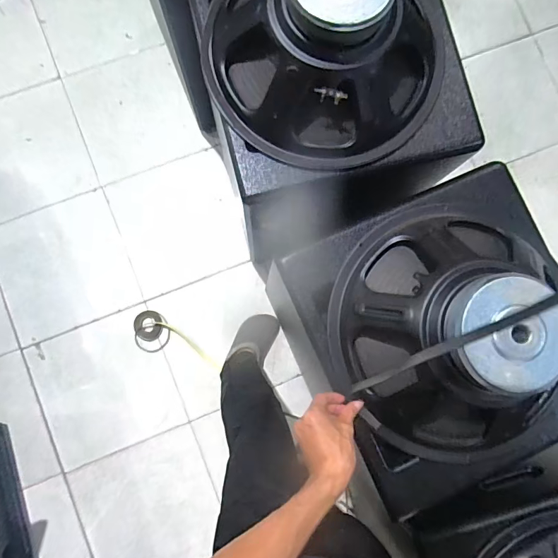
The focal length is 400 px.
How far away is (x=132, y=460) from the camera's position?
1.202m

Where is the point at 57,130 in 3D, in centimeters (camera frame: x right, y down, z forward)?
(-69.7, -46.8, 126.0)

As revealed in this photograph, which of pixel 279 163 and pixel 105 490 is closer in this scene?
pixel 279 163

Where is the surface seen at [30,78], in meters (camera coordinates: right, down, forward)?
(-0.789, -0.638, 1.271)

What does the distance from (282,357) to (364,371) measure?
703 millimetres

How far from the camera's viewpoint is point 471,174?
0.632 meters

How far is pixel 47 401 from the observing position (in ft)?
3.920

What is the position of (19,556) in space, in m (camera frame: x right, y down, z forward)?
(-0.708, 0.756, 1.091)

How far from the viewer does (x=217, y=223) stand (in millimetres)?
1264

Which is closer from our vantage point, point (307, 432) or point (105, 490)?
point (307, 432)

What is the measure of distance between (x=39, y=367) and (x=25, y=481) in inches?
12.60

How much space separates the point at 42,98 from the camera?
49.72 inches

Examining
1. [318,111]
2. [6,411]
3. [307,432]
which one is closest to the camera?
[307,432]

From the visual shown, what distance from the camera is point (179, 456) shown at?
1210mm

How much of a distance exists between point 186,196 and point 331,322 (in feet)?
2.809

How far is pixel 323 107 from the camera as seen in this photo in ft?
1.877

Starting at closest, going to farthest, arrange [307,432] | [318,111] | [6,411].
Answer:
[307,432], [318,111], [6,411]

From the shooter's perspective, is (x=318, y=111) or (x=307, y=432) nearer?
(x=307, y=432)

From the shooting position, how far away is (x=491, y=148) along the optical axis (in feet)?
4.215

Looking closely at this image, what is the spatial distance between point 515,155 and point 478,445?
3.513 ft

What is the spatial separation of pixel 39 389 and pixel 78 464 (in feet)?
0.823

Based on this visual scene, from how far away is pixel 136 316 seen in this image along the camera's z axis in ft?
4.030

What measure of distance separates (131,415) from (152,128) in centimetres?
91.9
